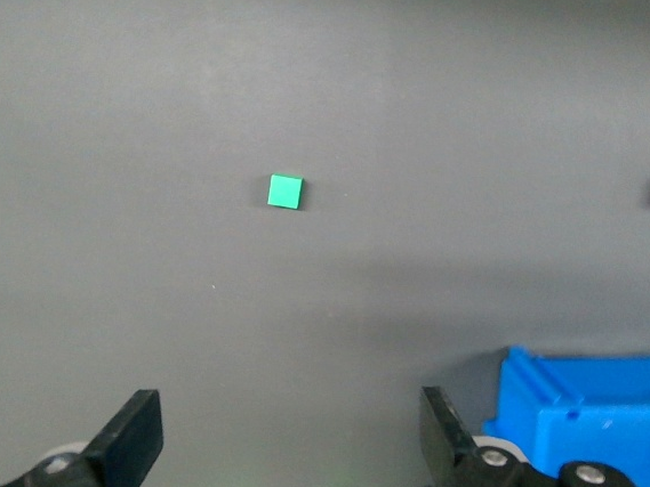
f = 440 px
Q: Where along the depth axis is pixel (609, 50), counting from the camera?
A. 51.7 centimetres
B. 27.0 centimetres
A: A.
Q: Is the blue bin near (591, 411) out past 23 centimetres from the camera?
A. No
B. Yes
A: B.
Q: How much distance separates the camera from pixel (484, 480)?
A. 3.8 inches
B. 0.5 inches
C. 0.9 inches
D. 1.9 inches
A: A.
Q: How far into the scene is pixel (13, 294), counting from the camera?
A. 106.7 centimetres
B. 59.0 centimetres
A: B.
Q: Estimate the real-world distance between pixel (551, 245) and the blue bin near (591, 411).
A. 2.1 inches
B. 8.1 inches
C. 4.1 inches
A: B.
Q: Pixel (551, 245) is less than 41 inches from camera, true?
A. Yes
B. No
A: A.
